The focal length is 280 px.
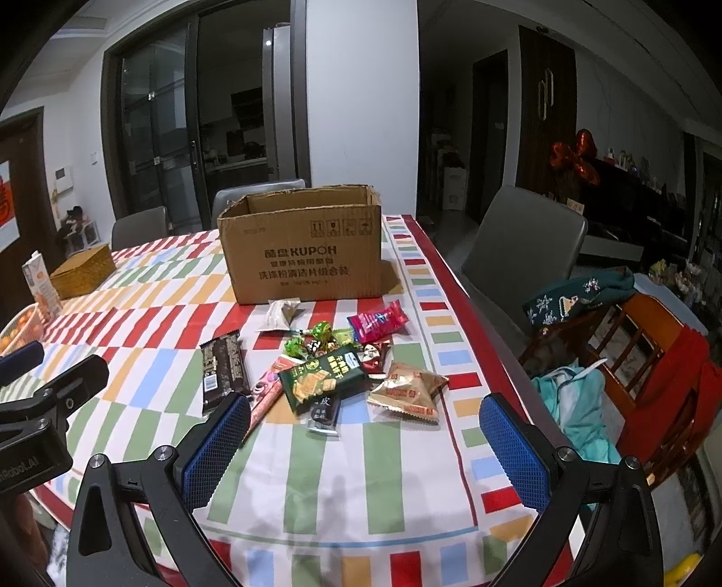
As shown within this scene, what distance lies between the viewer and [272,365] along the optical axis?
30.9cm

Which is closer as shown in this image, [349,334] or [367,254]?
[349,334]

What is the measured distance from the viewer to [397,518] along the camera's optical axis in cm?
17.8

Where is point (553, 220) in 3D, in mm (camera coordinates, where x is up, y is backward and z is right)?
(241, -588, 500)

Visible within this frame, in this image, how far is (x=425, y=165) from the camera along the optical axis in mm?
3454

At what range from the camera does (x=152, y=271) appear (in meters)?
0.561

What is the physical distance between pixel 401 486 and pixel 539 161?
2.780m

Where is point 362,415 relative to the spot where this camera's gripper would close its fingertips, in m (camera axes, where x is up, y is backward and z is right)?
(-0.068, -0.136, -0.004)

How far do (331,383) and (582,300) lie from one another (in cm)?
49.6

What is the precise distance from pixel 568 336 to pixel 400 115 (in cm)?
134.1

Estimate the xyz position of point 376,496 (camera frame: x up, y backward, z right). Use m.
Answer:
(-0.154, -0.196, 0.009)

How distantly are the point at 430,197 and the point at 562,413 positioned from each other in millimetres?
3642

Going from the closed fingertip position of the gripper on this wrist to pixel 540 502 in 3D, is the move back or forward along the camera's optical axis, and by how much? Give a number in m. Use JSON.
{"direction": "back", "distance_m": 0.076}

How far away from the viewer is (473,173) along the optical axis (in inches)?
120.99

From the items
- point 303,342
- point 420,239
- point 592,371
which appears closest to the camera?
point 303,342

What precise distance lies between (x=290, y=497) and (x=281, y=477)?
0.022 meters

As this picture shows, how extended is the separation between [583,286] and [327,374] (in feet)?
1.754

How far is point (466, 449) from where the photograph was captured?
227 millimetres

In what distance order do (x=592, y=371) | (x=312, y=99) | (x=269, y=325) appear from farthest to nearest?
(x=312, y=99) → (x=592, y=371) → (x=269, y=325)

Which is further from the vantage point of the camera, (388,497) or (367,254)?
(367,254)

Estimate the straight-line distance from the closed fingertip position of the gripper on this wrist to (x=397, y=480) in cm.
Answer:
13.7

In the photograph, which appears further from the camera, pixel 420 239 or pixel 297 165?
pixel 297 165

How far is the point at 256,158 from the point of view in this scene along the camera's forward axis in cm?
294.1

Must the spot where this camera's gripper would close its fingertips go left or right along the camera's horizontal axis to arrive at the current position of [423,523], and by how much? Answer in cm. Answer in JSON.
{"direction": "right", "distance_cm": 4.6}

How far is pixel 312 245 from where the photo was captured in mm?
369

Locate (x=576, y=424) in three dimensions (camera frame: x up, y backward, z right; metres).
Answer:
(-0.216, -0.385, 0.405)

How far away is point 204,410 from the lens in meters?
0.248
